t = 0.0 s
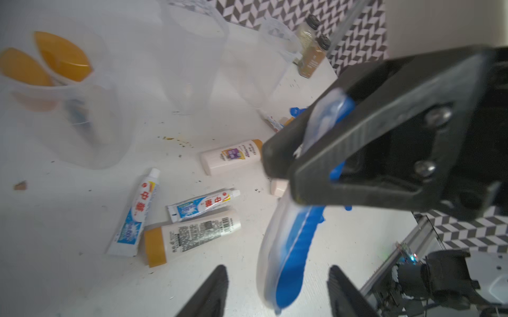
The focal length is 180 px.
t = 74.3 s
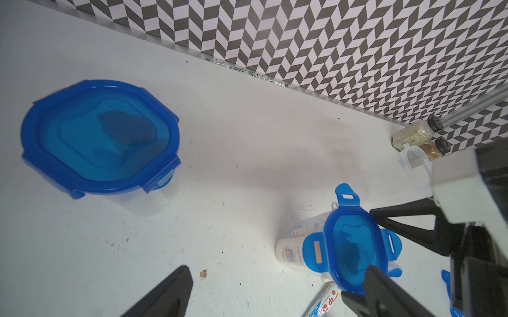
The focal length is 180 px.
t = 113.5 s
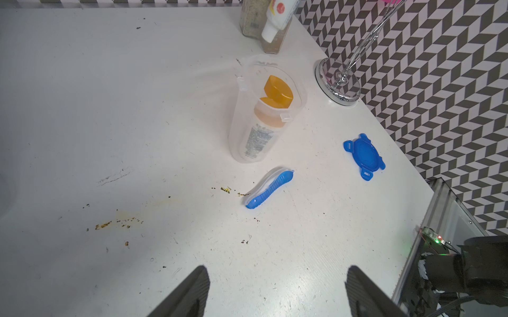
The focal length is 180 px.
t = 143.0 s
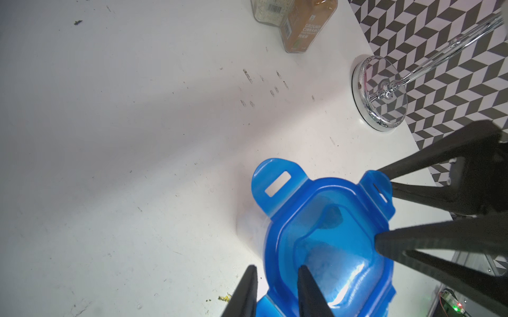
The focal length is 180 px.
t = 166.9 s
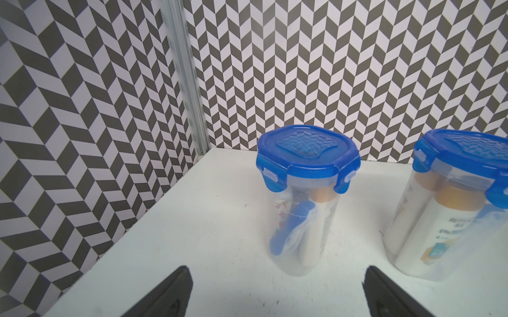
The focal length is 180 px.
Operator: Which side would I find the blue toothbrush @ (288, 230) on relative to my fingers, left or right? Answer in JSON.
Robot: {"value": "right"}
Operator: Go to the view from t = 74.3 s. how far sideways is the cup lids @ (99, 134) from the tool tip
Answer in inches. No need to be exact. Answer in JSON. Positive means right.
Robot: {"right_in": -5}
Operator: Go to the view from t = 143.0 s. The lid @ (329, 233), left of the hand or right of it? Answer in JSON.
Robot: {"value": "right"}
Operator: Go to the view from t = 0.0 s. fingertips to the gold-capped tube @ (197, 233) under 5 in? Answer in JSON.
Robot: {"value": false}
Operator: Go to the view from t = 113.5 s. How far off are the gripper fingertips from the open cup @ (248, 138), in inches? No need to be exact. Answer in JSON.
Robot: {"value_in": 7}
